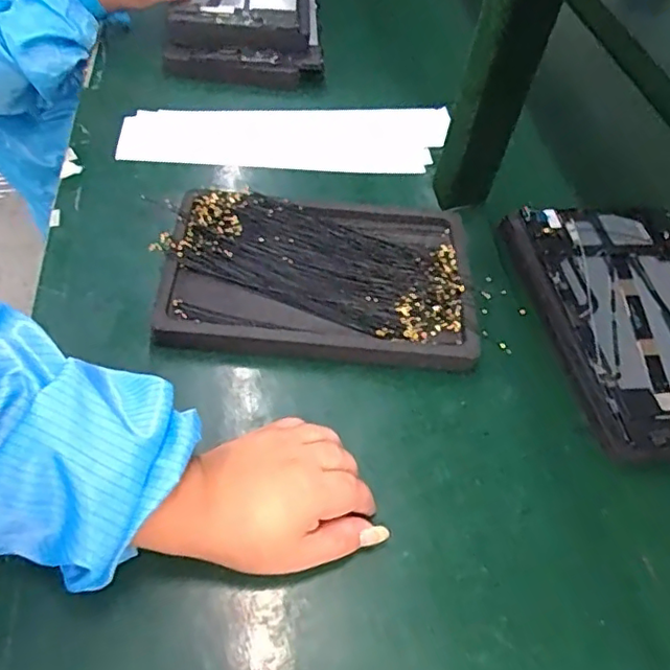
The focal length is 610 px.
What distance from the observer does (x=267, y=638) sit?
359 mm

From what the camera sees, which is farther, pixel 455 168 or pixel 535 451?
pixel 455 168

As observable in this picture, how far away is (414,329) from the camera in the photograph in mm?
478

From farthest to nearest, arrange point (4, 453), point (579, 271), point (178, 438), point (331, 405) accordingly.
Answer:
point (579, 271), point (331, 405), point (178, 438), point (4, 453)

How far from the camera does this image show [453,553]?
1.305 feet

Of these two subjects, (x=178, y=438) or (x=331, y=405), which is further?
(x=331, y=405)

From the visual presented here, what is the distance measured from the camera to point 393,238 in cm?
53.5

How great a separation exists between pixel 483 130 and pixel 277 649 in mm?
406

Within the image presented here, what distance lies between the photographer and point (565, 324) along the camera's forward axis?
493 mm

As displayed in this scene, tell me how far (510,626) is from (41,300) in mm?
399

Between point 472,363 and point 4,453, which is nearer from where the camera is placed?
point 4,453

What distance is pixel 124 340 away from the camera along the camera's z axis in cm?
45.5

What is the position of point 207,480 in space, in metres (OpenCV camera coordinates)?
(-0.073, 0.081, 0.356)

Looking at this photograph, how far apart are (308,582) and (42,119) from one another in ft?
2.344

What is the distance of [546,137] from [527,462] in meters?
0.701

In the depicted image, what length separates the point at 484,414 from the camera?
0.456 meters

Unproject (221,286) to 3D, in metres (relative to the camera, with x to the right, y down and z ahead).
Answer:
(-0.091, -0.040, 0.489)

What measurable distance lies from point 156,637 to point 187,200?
1.091 ft

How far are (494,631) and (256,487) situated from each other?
0.163 m

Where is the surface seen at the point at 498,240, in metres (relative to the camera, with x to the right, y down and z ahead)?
(0.145, -0.085, 0.544)

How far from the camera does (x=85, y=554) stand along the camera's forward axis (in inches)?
12.55

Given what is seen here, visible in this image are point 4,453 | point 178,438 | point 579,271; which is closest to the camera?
point 4,453

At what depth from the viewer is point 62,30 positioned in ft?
2.125
